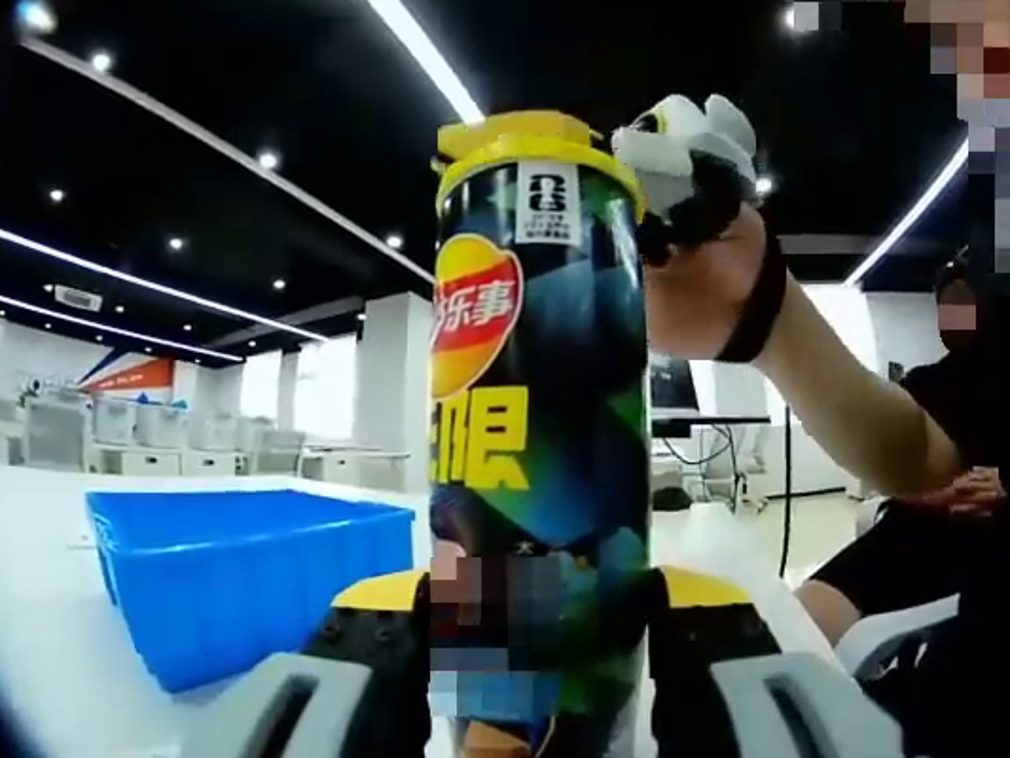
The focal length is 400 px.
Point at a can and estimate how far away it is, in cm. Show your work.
Location: (539, 328)
Opposite edges: (431, 465), (649, 465)
Apparent size = 649 - 431 = 218 px
Actual size ~ 5.3 cm
Distance = focal length * actual size / apparent size = 400 * 5.3 / 218 = 9.7 cm
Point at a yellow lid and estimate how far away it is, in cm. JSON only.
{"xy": [539, 146], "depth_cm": 9.6}
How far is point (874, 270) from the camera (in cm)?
353.5
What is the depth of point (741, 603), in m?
0.07
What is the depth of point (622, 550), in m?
0.09
